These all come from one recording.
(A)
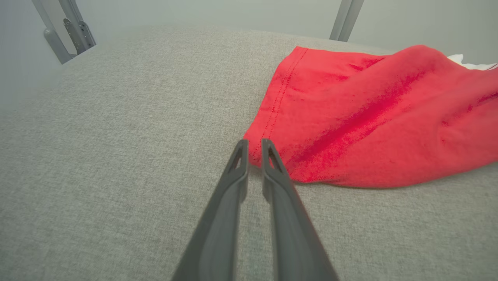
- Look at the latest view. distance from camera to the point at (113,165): 152 mm.
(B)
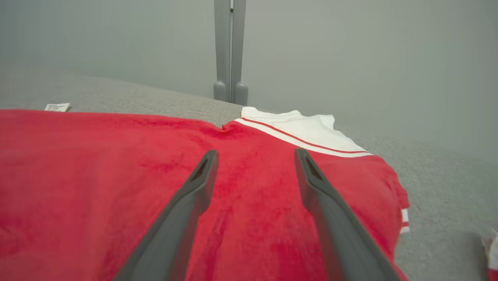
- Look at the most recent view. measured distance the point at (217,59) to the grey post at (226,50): 34 mm.
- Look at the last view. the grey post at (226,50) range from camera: 504 mm.
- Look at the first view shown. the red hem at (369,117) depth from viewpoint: 176 mm.
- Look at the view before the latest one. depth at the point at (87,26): 732 mm.
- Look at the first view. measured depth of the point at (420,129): 157 mm.
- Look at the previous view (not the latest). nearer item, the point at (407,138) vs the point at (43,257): The point at (43,257).
